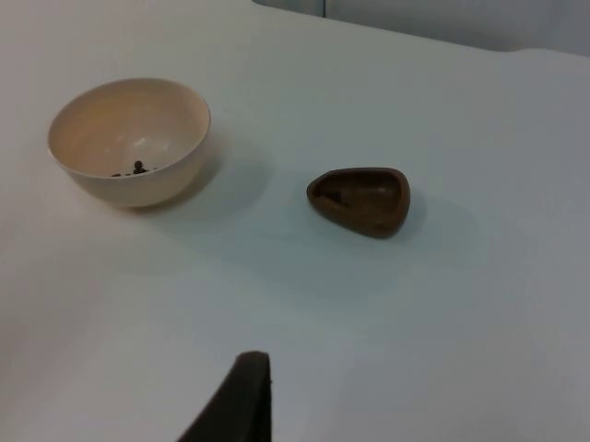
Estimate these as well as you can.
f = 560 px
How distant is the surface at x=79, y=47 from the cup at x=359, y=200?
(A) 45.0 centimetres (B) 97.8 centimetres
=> (A) 45.0 centimetres
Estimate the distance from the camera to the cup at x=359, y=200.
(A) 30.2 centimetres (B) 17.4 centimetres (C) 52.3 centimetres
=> (C) 52.3 centimetres
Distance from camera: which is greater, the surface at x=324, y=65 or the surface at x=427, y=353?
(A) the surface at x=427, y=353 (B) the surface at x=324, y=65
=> (B) the surface at x=324, y=65
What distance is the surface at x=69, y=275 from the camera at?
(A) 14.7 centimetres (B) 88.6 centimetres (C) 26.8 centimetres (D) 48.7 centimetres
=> (D) 48.7 centimetres
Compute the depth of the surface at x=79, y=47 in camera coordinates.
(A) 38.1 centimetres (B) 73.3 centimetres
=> (B) 73.3 centimetres
